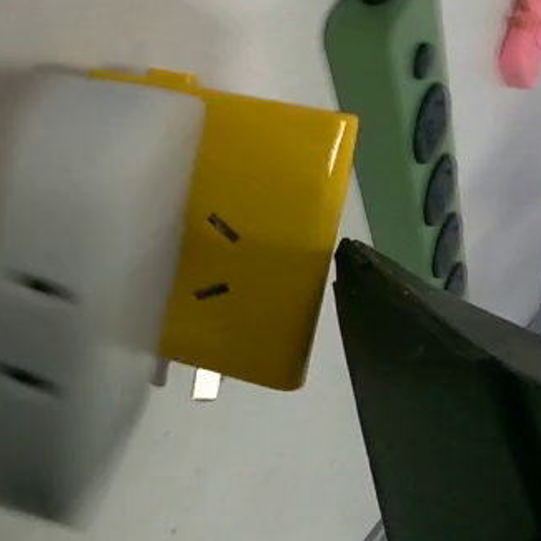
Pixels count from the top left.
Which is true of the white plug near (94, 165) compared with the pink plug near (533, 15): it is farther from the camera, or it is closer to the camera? Closer
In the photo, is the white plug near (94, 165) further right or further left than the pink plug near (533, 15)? Left
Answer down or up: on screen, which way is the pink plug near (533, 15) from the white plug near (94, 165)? Up
